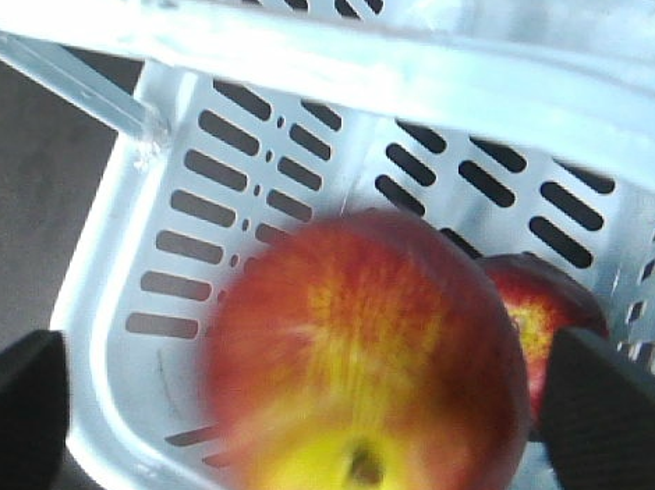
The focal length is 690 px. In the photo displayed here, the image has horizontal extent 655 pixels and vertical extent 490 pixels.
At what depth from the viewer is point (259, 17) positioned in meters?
0.12

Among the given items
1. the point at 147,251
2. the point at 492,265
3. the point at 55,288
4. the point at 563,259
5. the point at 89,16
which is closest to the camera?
the point at 89,16

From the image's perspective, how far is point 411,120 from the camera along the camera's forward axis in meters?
0.12

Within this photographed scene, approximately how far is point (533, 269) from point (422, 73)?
18.1 centimetres

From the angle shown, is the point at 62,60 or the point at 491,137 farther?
the point at 62,60

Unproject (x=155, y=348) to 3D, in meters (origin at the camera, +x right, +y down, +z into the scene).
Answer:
(-0.064, 0.039, 0.259)

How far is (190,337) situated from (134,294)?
0.04m

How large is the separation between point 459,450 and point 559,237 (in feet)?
0.68

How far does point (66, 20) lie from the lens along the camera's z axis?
13.7cm

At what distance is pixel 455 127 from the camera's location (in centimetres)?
11.2

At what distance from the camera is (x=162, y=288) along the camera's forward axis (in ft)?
0.88

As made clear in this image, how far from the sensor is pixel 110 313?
0.25 metres

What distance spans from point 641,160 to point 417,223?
3.51 inches

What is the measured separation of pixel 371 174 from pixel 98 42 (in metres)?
0.24

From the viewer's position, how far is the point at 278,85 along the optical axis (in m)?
0.12

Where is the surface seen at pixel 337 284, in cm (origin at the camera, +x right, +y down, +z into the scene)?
(0.2, 0.9, 16.3)

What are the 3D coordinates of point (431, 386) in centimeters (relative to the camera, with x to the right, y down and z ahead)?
(2.2, 3.1, 15.3)

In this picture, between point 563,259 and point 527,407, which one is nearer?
point 527,407

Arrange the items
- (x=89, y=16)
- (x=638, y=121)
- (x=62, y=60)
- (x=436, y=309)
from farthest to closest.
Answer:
(x=62, y=60) → (x=436, y=309) → (x=89, y=16) → (x=638, y=121)

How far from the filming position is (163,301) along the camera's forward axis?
0.26 m

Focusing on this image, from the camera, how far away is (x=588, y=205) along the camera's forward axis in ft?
1.09

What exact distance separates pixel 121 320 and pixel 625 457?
191 mm

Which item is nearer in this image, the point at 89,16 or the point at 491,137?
the point at 491,137
